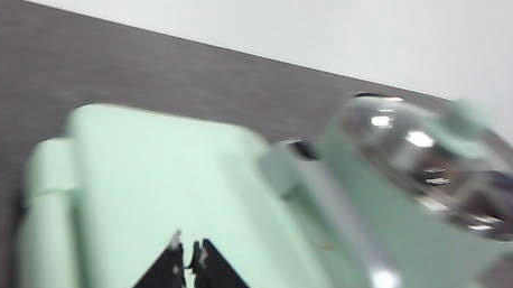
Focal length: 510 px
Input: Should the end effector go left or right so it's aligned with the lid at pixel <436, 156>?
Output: right
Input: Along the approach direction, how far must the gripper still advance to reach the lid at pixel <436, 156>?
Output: roughly 8.9 in
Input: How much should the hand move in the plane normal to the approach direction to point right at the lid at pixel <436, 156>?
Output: right by 6.8 in / down by 2.7 in
